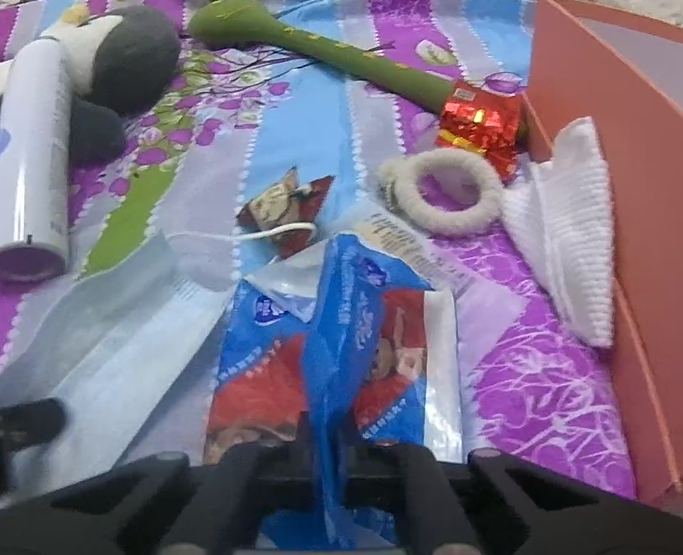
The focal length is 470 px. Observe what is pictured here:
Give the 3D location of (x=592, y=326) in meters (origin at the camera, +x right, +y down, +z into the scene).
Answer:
(0.114, 0.020, 0.190)

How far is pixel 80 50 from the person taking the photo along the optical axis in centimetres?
33.2

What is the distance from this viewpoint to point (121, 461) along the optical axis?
0.577ft

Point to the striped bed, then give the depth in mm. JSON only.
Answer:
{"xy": [534, 374], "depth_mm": 188}

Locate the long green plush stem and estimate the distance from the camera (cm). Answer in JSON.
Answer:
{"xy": [314, 41], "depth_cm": 43.0}

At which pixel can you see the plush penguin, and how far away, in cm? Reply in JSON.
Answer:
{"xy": [135, 57], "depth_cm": 36.2}

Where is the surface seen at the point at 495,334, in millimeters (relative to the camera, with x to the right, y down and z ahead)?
(72, 26, 209)

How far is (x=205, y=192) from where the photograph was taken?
0.974ft

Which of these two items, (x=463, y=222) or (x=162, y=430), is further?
(x=463, y=222)

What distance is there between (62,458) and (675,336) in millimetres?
259

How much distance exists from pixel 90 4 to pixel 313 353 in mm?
699

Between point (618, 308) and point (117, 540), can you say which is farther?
point (618, 308)

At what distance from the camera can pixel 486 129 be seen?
11.95 inches

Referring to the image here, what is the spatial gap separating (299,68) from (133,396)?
1.192ft

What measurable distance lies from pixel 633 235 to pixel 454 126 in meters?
0.15

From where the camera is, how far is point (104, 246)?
10.92 inches

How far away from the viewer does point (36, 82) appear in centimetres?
27.8

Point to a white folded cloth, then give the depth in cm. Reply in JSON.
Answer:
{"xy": [572, 217], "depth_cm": 21.2}

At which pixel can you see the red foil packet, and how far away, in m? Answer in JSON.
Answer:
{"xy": [481, 123], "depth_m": 0.319}

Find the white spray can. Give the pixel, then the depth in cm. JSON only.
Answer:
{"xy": [28, 167], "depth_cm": 25.0}

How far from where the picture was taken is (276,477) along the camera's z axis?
0.09 metres

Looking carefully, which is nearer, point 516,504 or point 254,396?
point 516,504

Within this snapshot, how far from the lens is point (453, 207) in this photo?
11.38 inches
